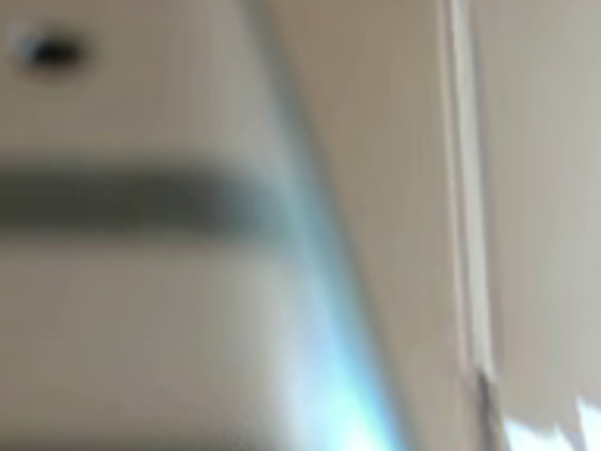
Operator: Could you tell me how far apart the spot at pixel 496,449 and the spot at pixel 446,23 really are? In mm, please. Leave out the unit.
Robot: 413
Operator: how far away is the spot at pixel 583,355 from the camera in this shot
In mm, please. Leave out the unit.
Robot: 1064
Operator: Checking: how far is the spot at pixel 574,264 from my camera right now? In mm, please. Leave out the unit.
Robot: 1055
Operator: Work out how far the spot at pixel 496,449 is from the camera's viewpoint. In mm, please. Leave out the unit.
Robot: 1066
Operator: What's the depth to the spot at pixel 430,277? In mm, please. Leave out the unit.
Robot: 1045
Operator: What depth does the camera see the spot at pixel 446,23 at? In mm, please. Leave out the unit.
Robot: 1026
